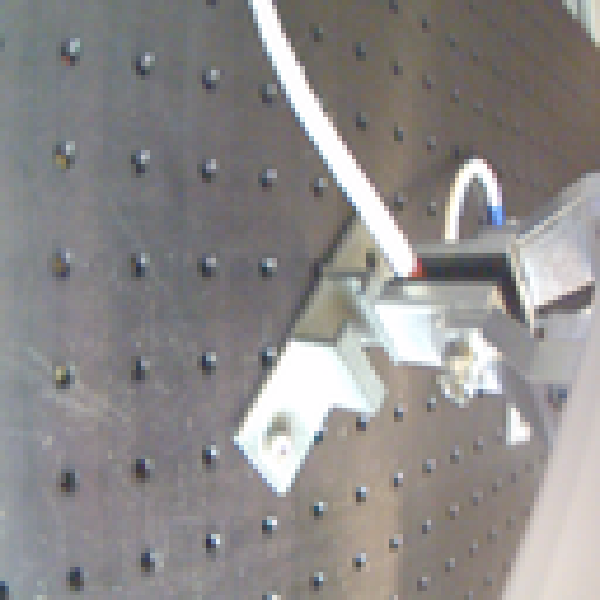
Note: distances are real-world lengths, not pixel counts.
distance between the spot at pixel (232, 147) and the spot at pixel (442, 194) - 12.3 cm
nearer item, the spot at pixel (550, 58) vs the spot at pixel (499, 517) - The spot at pixel (499, 517)
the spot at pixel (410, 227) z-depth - 22.6 cm
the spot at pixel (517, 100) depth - 29.9 cm
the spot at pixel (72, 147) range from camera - 13.4 cm
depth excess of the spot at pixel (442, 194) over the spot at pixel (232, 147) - 7.5 cm
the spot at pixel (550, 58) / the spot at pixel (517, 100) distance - 7.9 cm
